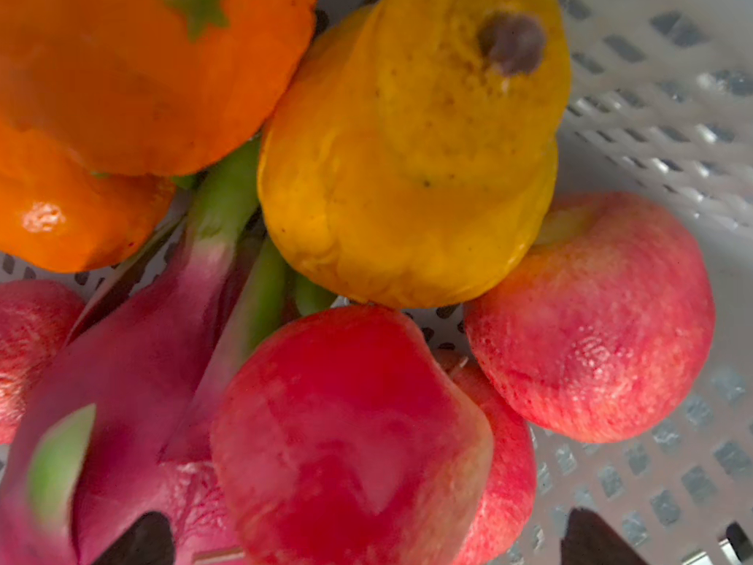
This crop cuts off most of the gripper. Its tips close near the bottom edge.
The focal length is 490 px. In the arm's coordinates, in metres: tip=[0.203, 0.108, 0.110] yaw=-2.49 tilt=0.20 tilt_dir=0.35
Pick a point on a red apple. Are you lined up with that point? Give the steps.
Red apple: at (342, 458)
Spot straight below the gripper: (361, 538)
Gap right in the picture ≈ -0.003 m
Gap up in the picture ≈ 0.019 m
Picture right, in the arm's axes = (cos(yaw), sin(yaw)) = (cos(-2.49), sin(-2.49)) = (-0.795, -0.606)
Picture up, in the arm's axes = (-sin(yaw), cos(yaw)) = (0.606, -0.795)
Move = gap right · picture right + gap up · picture up = -0.003 · (-0.795, -0.606) + 0.019 · (0.606, -0.795) = (0.014, -0.013) m
New position = tip + move = (0.203, 0.108) + (0.014, -0.013) = (0.217, 0.095) m
Length of the move = √(0.014² + (-0.013)²) = 0.019 m
Lined up (within 0.02 m)? 0.019 < 0.02, so yes
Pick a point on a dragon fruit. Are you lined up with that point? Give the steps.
Dragon fruit: at (129, 427)
Spot straight below the gripper: (361, 538)
Gap right in the picture ≈ -0.063 m
Gap up in the picture ≈ -0.001 m
Picture right, in the arm's axes = (cos(yaw), sin(yaw)) = (cos(-2.49), sin(-2.49)) = (-0.795, -0.606)
Picture up, in the arm's axes = (-sin(yaw), cos(yaw)) = (0.606, -0.795)
Move = gap right · picture right + gap up · picture up = -0.063 · (-0.795, -0.606) + (-0.001) · (0.606, -0.795) = (0.049, 0.039) m
New position = tip + move = (0.203, 0.108) + (0.049, 0.039) = (0.252, 0.147) m
Length of the move = √(0.049² + 0.039²) = 0.063 m
Lined up (within 0.02 m)? 0.063 ≥ 0.02, so no
